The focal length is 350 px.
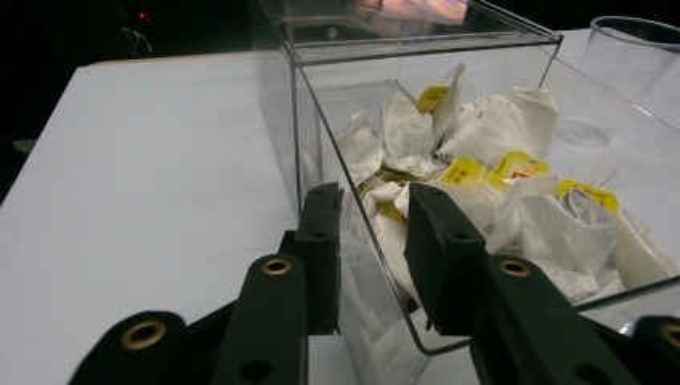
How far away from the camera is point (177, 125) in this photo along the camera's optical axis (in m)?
0.318

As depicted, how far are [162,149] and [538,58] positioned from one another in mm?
281

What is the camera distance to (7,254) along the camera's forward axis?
20.9 cm

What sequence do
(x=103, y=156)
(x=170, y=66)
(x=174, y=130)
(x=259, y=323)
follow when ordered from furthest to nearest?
(x=170, y=66)
(x=174, y=130)
(x=103, y=156)
(x=259, y=323)

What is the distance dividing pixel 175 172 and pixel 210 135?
0.177 feet

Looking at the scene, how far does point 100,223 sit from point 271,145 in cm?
13.8

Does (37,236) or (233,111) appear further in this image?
(233,111)

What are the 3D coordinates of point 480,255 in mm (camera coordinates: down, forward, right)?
(14, 75, 30)

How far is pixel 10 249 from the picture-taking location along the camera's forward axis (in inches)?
8.34

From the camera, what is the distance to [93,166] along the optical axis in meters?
0.272

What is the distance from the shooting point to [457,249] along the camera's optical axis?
0.246 ft

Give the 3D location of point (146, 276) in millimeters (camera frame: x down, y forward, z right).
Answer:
(49, 201, -112)

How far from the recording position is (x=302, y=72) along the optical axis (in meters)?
0.156

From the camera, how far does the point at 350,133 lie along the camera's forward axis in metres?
0.202

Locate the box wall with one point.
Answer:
(319, 135)

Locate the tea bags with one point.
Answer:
(497, 185)

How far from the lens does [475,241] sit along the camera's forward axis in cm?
7.4

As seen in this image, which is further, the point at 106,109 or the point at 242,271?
the point at 106,109

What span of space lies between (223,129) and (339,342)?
22.0 cm
